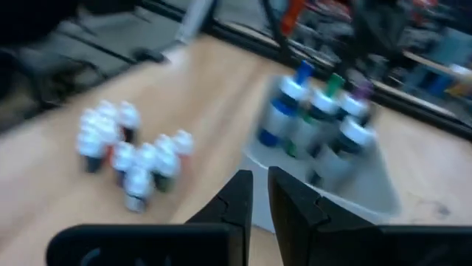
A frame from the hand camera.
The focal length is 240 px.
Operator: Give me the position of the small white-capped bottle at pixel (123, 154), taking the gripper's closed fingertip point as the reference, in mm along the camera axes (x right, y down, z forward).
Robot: [-108, 0, 94]
